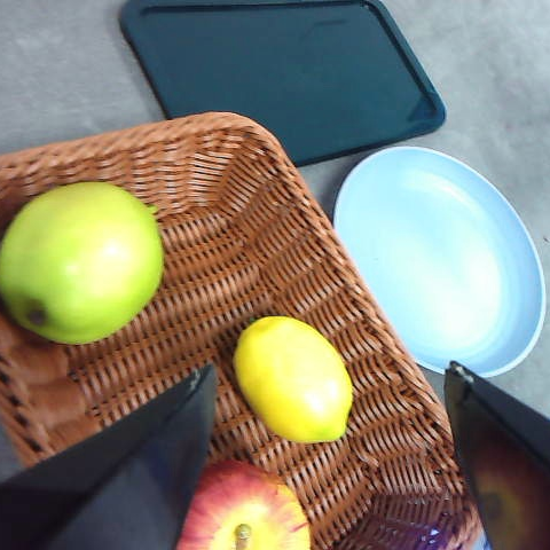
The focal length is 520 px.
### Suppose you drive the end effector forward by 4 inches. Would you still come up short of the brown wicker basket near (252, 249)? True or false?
true

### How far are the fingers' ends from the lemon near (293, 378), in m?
0.145 metres

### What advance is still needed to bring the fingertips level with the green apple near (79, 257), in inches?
4.4 inches

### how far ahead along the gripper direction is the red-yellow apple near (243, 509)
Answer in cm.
6.2 centimetres

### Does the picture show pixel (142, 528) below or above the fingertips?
below

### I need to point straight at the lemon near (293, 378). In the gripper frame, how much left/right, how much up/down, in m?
0.020 metres left; 0.075 metres down

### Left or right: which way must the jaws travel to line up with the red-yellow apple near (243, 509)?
left

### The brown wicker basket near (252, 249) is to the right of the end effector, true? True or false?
false

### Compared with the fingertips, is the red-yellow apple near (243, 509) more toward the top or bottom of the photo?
bottom

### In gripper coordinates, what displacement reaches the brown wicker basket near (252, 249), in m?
0.054 metres left; 0.035 metres down; 0.222 metres forward

